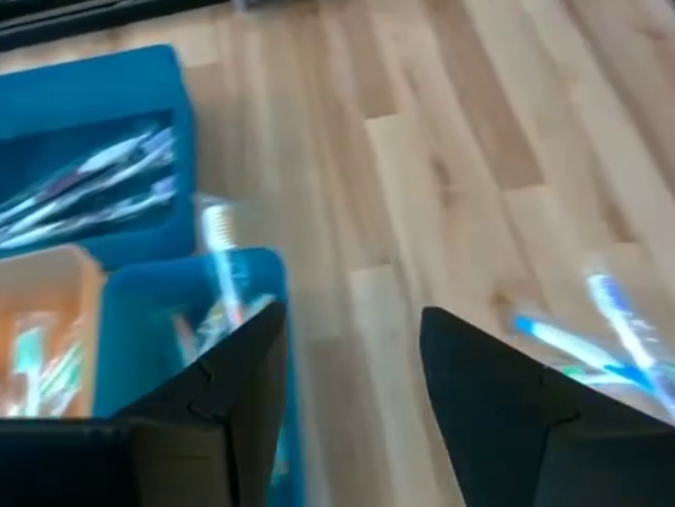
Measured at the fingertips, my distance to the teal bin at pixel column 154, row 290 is 10.4 inches.
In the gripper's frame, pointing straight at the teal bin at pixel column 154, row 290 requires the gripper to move down.
